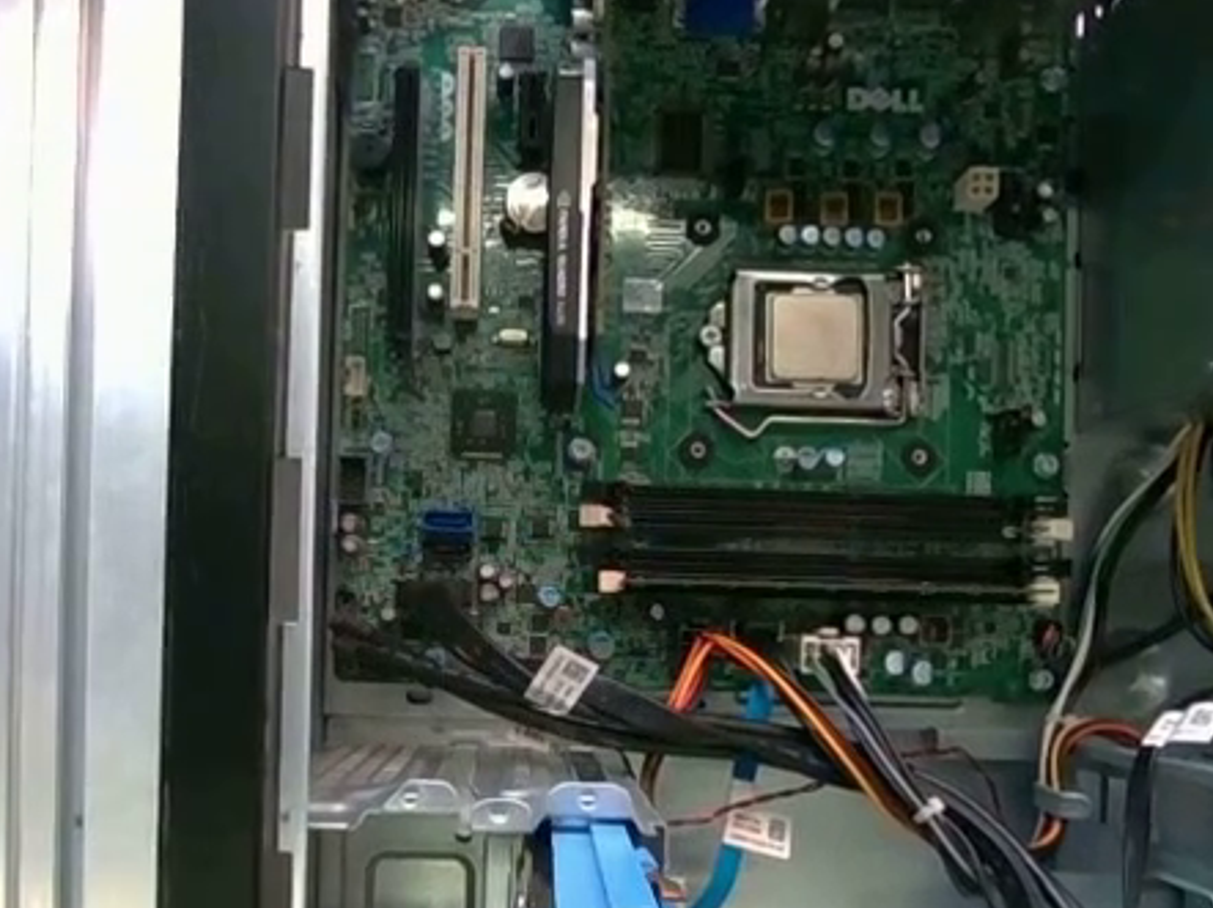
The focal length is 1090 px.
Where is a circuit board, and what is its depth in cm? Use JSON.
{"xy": [846, 163], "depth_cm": 36.2}
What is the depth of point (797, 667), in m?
0.35
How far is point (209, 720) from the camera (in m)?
0.20
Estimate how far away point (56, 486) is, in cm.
37.7
